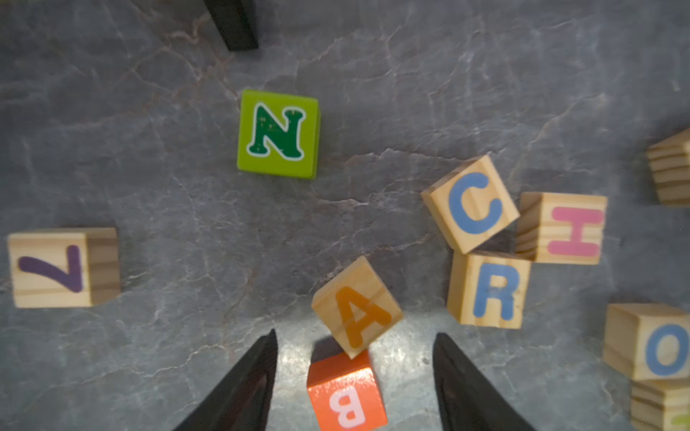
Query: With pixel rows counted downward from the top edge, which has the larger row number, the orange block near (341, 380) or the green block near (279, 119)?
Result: The orange block.
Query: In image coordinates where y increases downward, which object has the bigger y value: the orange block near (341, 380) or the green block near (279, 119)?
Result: The orange block.
